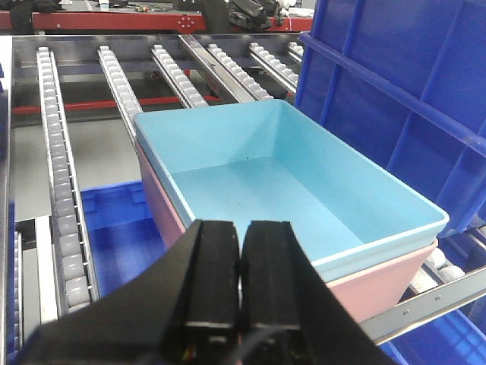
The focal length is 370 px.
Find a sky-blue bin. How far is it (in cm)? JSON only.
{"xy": [240, 163], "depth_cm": 61.2}
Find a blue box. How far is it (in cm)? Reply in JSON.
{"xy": [392, 80], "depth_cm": 55.0}
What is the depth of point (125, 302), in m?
0.07
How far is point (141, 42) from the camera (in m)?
1.10
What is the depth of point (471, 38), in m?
0.45
